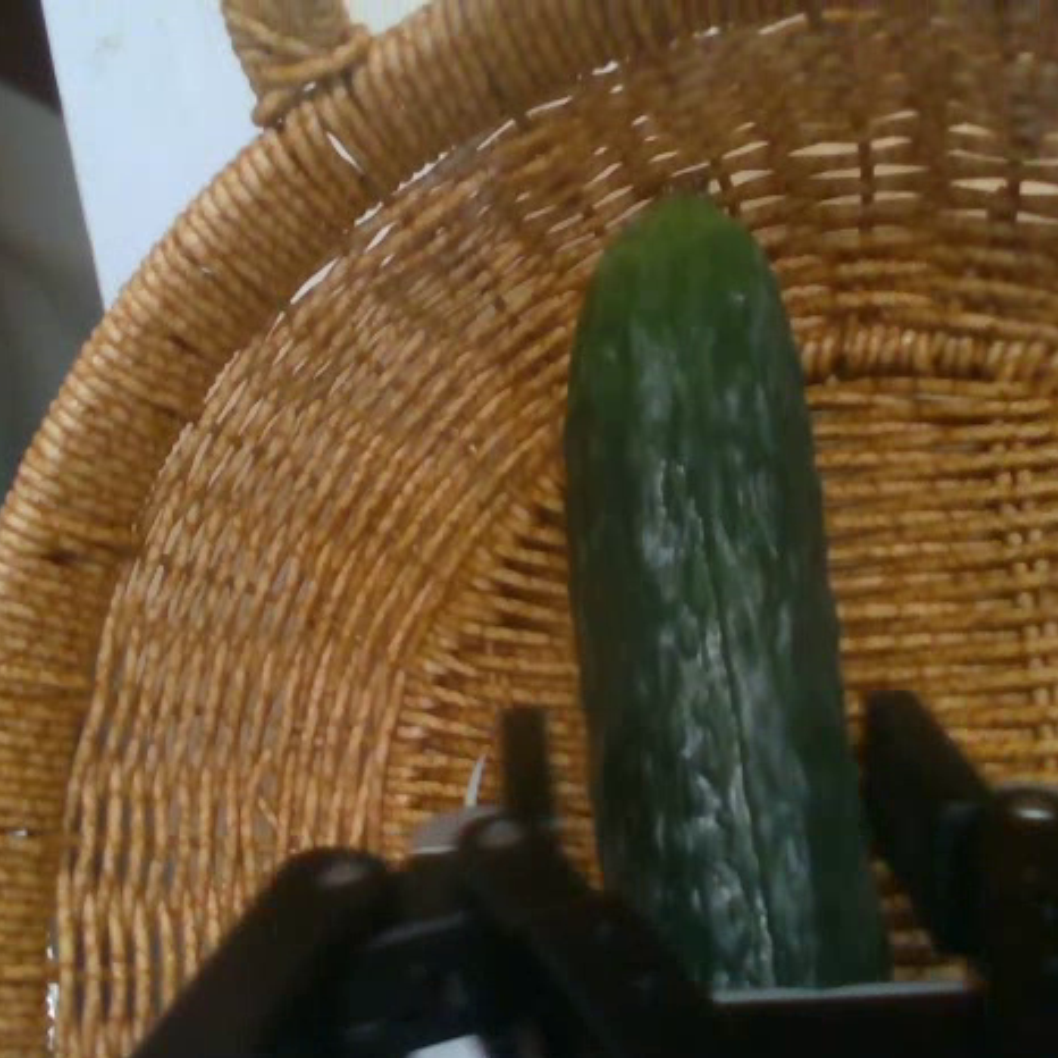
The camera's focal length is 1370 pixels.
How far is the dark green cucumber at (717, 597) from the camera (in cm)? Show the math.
Physical span ≈ 3.5 cm
Edge pixels: (575, 618), (827, 581)
Span in pixels = √((827 - 575)² + (618 - 581)²) = 255 px
Distance = focal length · physical span / span in pixels = 1370 · 3.5 / 255 = 18.8 cm
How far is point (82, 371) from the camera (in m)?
0.21
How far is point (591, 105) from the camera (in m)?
0.20
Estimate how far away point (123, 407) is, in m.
0.21
